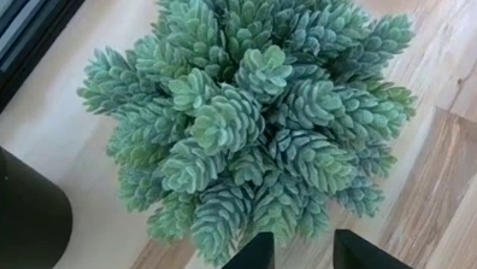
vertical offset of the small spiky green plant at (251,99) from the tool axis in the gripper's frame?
The gripper should go 3.4 cm up.
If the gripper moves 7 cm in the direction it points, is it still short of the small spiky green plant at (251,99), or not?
no
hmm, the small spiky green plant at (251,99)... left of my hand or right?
Easy: left.
